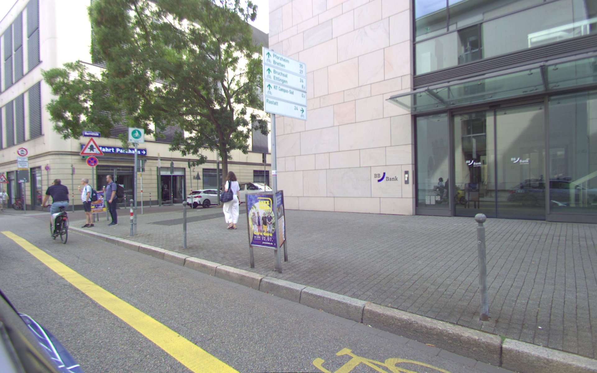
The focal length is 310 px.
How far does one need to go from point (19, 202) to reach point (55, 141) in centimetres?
836

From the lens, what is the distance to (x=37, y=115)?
80.2 feet

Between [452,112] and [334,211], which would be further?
[334,211]

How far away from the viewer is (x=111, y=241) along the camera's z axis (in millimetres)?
8886

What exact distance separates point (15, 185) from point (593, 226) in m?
41.6

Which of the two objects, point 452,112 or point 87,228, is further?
point 87,228

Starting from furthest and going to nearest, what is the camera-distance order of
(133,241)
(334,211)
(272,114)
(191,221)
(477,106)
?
(334,211) > (191,221) > (477,106) > (133,241) > (272,114)

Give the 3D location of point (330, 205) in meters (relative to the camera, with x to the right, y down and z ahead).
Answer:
(1.50, 0.80, 12.61)

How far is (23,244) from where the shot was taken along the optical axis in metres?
8.71

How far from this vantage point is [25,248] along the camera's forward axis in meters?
7.98

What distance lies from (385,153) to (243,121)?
14.0m

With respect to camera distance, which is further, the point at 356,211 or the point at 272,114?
the point at 356,211

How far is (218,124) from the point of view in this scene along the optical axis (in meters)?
19.3

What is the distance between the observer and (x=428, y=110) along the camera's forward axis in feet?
32.8

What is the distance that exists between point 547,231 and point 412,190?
394 cm

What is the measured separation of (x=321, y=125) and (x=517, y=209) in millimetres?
7268

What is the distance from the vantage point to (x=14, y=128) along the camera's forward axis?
28.5 m

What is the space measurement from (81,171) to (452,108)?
2517 centimetres

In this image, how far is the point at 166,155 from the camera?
2911cm

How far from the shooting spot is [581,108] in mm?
20330

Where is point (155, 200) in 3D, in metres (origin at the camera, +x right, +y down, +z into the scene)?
(-12.52, 1.29, 28.16)

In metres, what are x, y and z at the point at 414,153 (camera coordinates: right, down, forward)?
(4.07, -1.06, 10.49)

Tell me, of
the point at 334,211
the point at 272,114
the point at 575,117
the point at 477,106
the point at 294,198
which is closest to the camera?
the point at 272,114
